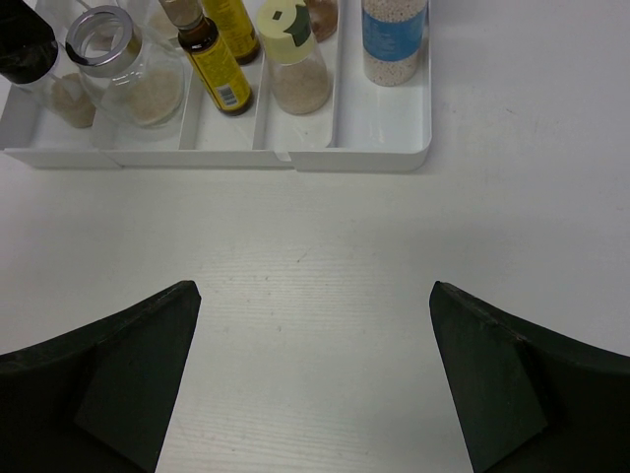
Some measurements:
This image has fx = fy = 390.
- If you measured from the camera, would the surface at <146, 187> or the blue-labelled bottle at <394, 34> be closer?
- the blue-labelled bottle at <394, 34>
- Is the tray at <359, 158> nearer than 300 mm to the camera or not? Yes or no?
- no
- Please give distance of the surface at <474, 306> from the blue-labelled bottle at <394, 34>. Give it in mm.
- 313 mm
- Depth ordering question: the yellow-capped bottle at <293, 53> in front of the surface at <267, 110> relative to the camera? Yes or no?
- yes
